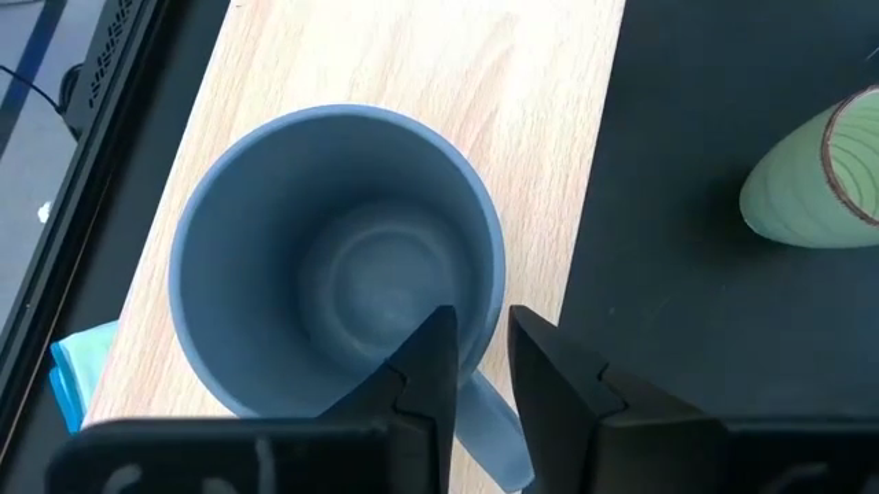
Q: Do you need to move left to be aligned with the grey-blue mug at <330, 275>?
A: Yep.
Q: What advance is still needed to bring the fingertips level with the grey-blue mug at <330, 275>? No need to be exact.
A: 0.06 m.
